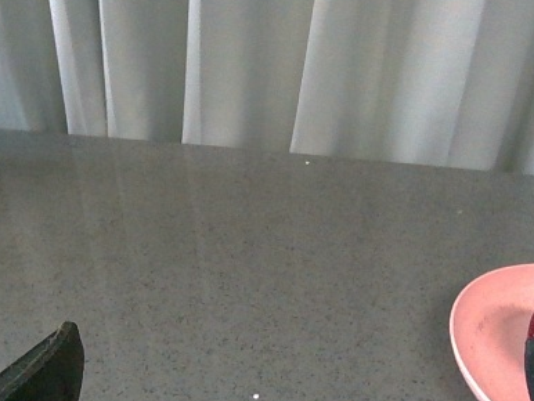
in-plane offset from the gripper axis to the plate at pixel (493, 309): 197 mm right, 218 mm down
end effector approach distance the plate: 288 mm
